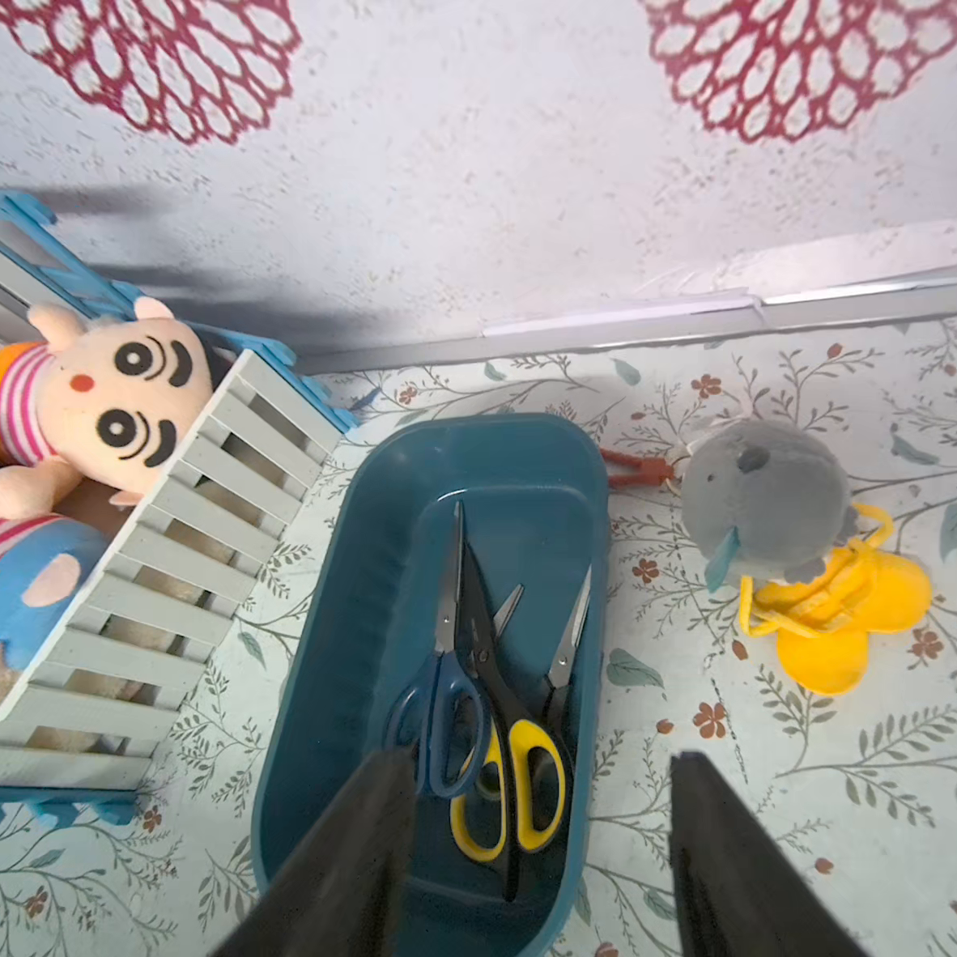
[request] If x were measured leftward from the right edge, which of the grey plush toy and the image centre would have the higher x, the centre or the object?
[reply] the centre
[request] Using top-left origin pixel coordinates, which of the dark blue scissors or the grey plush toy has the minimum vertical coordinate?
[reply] the grey plush toy
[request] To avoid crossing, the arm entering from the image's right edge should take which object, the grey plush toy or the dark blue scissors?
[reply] the grey plush toy
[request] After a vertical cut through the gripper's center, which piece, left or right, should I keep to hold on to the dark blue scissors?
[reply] left
